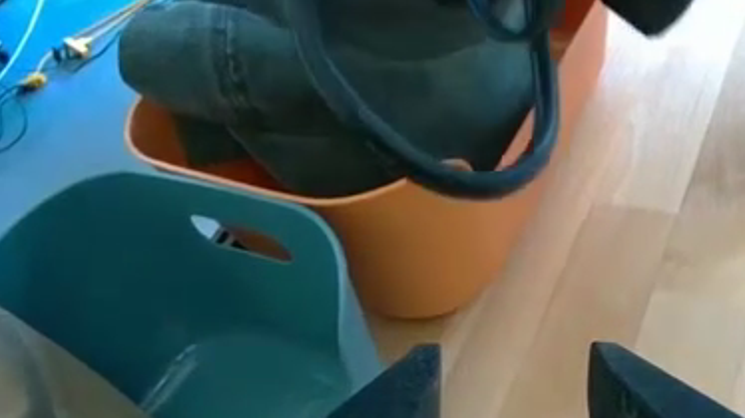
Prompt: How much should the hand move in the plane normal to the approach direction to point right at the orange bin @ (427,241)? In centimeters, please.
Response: 1.8 left, 3.5 down

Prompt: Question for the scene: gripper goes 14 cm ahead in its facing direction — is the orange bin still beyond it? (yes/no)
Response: yes

